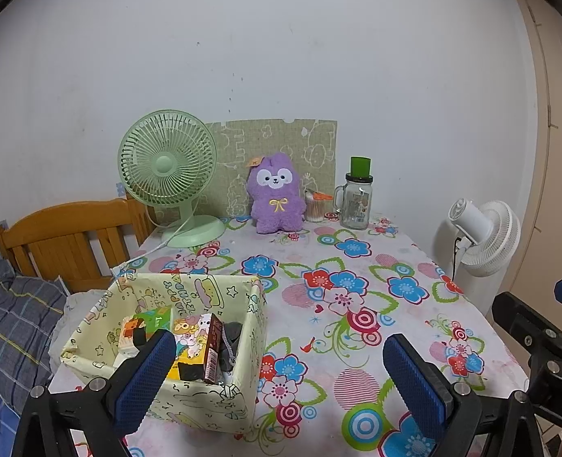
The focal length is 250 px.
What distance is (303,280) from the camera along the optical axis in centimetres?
44.2

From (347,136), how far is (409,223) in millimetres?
388

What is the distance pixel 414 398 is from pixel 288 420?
20.0cm

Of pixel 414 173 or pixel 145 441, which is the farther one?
pixel 414 173

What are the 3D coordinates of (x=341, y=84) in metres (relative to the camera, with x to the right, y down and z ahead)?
(0.174, -0.425, 0.630)

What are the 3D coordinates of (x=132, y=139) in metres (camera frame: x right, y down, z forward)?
(-0.301, -0.193, 0.430)

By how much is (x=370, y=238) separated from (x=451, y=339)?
0.342m

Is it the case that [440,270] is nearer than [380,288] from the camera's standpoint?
No

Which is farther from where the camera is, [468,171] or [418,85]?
[468,171]

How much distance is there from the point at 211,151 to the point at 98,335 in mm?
406

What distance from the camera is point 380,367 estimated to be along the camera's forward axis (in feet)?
0.854

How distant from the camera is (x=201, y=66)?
0.572 meters

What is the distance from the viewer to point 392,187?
0.765 m

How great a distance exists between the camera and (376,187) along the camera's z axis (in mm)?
760

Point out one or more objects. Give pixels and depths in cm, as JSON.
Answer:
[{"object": "green desk fan", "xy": [170, 176], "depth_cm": 46.9}, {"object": "small container", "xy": [315, 208], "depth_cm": 68.4}, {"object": "pale yellow fabric box", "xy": [178, 399], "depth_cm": 15.4}, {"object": "purple plush toy", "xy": [275, 198], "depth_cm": 61.9}]

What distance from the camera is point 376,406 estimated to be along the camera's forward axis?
20.9cm

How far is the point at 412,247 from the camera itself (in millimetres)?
554

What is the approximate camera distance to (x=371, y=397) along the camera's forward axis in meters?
0.219
